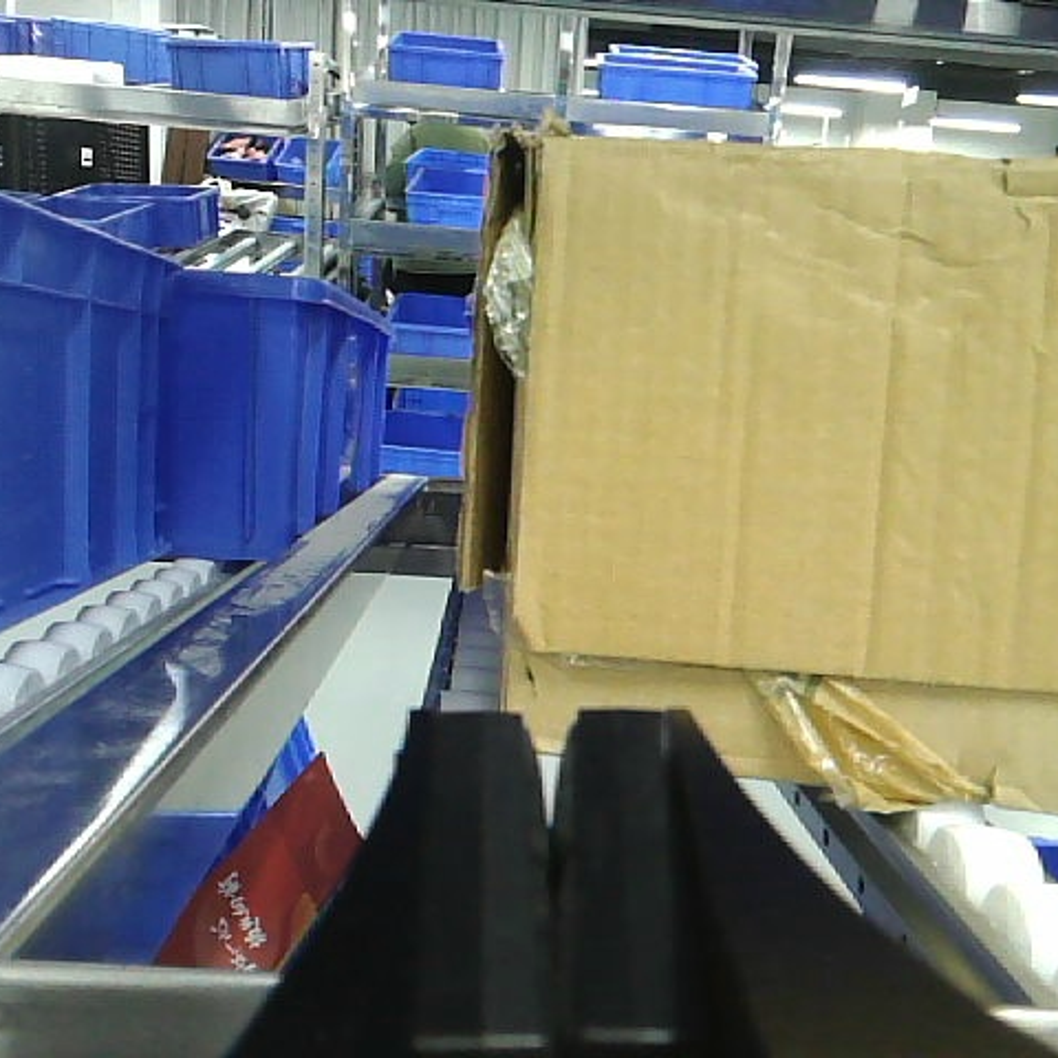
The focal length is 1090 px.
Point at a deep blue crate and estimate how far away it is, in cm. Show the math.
Pixel: (236, 67)
Opposite edges: (173, 62), (307, 72)
Size in the image = √((307 − 173)² + (72 − 62)²) = 134 px
Actual size ≈ 31.4 cm
Distance from the camera = focal length × actual size / size in the image = 1090 × 31.4 / 134 = 255.4 cm
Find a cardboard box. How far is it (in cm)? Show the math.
Pixel: (889, 424)
Opposite edges: (856, 697), (872, 153)
Size in the image = √((872 − 856)² + (697 − 153)²) = 544 px
Actual size ≈ 15.8 cm
Distance from the camera = focal length × actual size / size in the image = 1090 × 15.8 / 544 = 31.7 cm
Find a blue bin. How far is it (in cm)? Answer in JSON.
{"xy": [3, 320], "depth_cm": 39.8}
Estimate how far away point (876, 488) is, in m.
0.318
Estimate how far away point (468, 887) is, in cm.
8.4
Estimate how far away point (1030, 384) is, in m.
0.313
